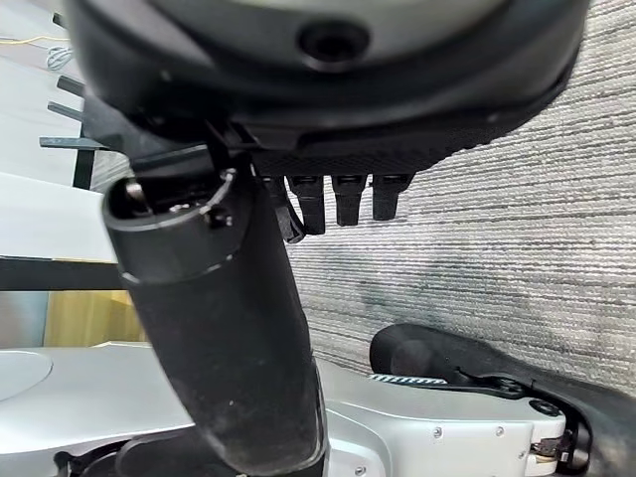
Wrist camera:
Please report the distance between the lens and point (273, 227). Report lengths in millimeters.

65 millimeters

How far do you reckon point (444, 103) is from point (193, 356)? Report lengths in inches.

2.5 inches

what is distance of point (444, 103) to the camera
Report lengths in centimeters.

4.6 centimeters

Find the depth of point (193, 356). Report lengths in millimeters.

59 millimeters

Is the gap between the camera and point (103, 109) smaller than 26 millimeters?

No

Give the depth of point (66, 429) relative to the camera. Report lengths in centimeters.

10.5 centimeters

